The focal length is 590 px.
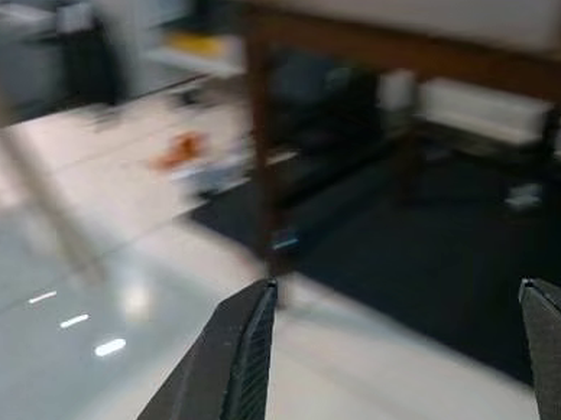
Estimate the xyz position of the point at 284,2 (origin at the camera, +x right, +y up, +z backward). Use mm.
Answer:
(7, 321, -912)

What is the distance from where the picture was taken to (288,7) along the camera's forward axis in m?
0.907

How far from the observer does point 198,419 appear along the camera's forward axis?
7.4 cm

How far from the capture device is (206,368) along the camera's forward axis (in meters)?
0.084

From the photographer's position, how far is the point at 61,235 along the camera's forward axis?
1323 mm

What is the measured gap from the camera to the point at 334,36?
87.9cm

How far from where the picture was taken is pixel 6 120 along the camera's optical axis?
1.196m

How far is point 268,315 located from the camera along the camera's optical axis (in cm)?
10.7

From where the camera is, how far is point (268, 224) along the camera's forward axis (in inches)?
43.97

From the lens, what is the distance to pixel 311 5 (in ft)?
2.970
